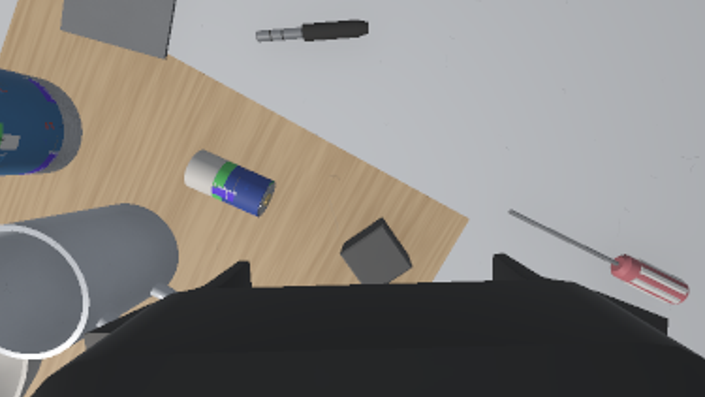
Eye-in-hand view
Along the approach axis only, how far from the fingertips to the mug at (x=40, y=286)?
I'd say 6.6 cm.
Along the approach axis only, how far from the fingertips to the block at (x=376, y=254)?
I'd say 7.1 cm.
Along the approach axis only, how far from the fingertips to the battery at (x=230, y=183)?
I'd say 8.0 cm.
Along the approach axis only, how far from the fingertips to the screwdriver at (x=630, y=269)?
I'd say 8.3 cm.
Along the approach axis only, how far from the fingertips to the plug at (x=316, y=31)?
I'd say 9.7 cm.
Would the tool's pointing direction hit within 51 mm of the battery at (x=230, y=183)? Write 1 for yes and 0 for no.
0
